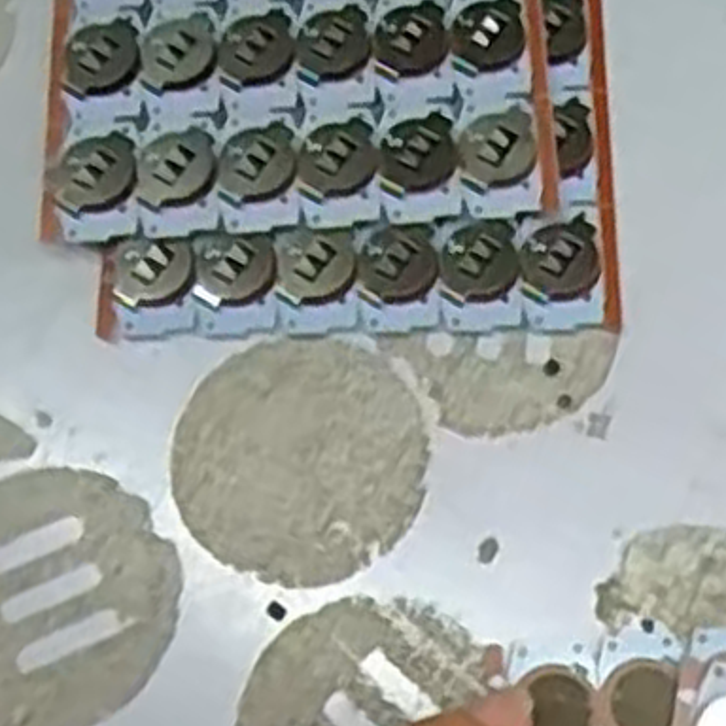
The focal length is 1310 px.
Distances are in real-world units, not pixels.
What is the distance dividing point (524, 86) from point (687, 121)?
4.0 cm

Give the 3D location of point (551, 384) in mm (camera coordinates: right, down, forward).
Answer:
(41, 5, 287)

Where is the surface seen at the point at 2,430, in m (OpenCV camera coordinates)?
(-0.079, 0.015, 0.294)

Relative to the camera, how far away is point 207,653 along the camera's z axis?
0.275 metres

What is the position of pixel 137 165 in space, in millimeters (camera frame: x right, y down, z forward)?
(-51, -45, 297)

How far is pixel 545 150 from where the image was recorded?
29.5 cm

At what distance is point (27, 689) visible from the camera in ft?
0.904

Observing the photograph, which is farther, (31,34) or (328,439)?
(31,34)

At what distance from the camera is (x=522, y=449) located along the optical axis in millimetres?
284

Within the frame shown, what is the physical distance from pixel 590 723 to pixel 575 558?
33mm

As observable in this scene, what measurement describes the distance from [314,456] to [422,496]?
0.025 m

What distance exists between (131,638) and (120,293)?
0.247 feet

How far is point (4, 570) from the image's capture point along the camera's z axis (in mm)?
284

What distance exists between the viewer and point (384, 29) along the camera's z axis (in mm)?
305

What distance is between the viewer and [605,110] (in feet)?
1.002

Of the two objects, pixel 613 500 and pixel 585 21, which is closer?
pixel 613 500

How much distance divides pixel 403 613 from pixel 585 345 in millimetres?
71

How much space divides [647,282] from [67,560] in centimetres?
14.1

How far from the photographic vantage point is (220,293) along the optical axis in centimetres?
29.4

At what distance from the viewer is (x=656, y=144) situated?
0.301m
